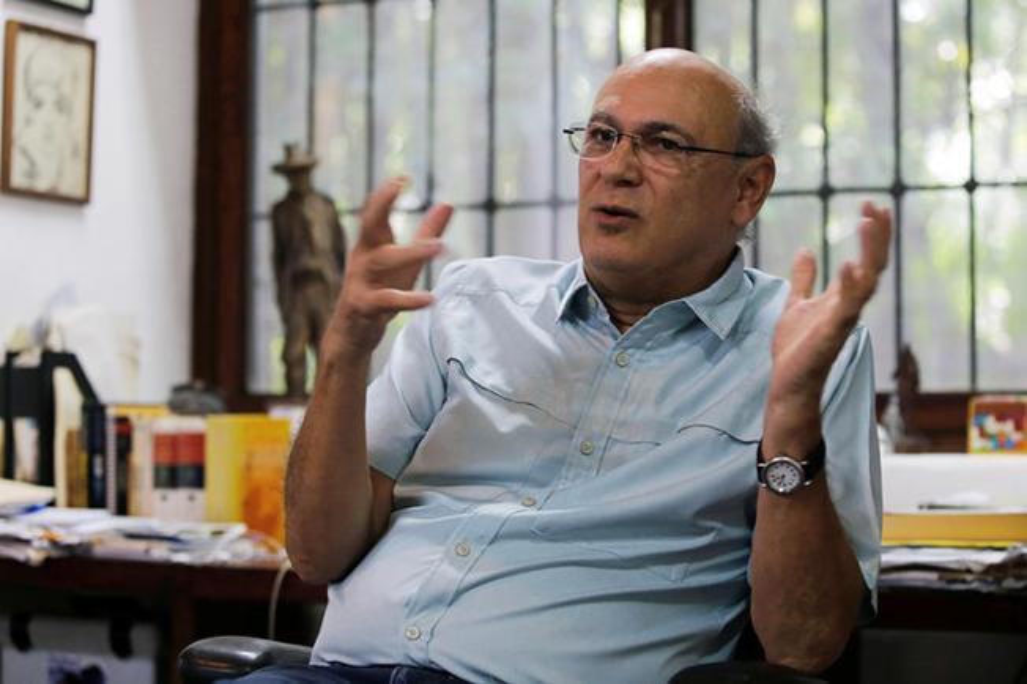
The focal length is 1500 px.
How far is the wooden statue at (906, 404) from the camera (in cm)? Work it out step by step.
Endpoints: (903, 342), (917, 452)
True size ≈ 20.7 cm
Size in the image = √((917 - 903)² + (452 - 342)²) = 111 px
Distance = focal length · true size / size in the image = 1500 · 20.7 / 111 = 279.7 cm
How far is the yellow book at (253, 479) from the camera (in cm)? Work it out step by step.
Endpoints: (266, 415), (266, 538)
True size ≈ 21.3 cm
Size in the image = 538 - 415 = 123 px
Distance = focal length · true size / size in the image = 1500 · 21.3 / 123 = 259.8 cm
